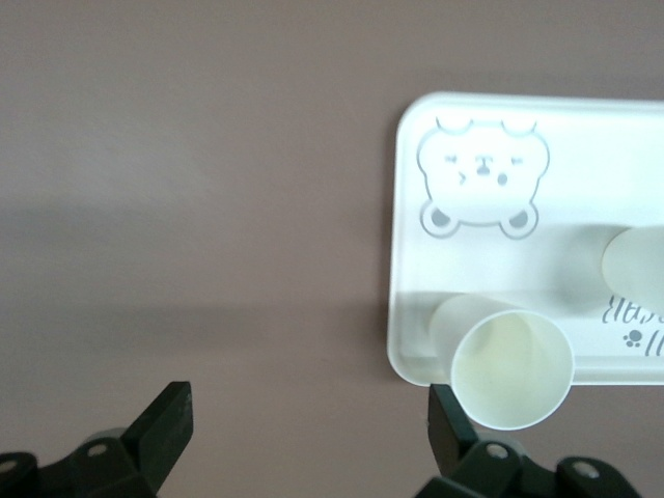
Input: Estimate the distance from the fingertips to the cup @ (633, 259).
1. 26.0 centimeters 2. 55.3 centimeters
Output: 1
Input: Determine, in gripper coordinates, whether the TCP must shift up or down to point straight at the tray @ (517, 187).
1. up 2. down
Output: 1
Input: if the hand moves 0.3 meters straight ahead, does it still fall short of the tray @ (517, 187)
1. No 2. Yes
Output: 1
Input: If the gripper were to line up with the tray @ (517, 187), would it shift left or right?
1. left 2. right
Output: 2
